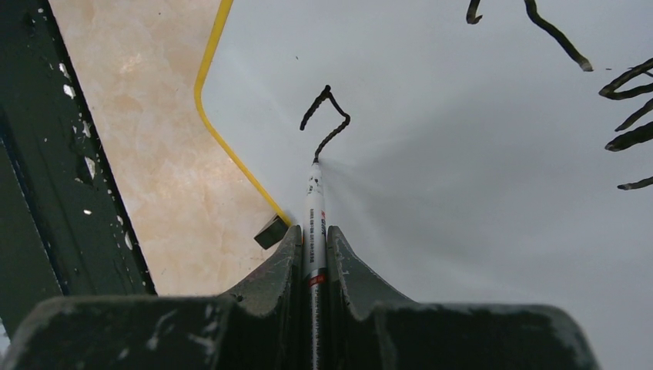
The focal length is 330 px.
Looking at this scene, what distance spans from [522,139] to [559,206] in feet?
0.10

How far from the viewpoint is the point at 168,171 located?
0.26m

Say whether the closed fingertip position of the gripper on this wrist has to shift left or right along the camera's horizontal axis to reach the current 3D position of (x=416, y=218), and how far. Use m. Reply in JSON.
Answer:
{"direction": "right", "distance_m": 0.051}

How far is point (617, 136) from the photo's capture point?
0.11 m

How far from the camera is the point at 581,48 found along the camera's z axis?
0.330ft

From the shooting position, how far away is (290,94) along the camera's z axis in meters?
0.18

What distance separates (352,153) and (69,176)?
0.23 metres

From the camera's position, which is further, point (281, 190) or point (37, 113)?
point (37, 113)

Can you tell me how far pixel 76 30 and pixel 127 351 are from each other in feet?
1.04

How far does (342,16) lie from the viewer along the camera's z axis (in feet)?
0.45

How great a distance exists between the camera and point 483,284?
171 mm

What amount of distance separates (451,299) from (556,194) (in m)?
0.09

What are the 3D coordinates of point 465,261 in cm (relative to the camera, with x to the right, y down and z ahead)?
(7.1, 3.8, 17.0)

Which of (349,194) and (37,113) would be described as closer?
(349,194)

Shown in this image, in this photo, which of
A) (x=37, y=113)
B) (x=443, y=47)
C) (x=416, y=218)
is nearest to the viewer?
(x=443, y=47)

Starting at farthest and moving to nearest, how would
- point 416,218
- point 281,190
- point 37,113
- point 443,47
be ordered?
point 37,113
point 281,190
point 416,218
point 443,47

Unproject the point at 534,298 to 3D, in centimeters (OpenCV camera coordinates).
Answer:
(9.9, 5.3, 15.7)

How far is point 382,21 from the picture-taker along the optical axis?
130 mm

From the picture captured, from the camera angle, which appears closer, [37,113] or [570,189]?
[570,189]

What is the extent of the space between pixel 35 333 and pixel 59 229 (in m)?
0.30

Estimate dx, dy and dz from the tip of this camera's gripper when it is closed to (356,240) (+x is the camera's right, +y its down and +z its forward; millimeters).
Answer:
(22, 12, 58)

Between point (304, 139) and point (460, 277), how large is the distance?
4.43 inches

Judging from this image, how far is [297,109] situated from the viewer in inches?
7.09

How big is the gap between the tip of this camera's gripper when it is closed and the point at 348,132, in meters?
0.05

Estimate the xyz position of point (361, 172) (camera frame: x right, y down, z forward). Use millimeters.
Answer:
(18, -8, 176)

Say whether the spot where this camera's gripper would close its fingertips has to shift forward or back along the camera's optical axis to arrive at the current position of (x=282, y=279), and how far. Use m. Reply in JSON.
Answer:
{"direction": "back", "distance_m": 0.065}

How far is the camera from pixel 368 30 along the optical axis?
0.14 m
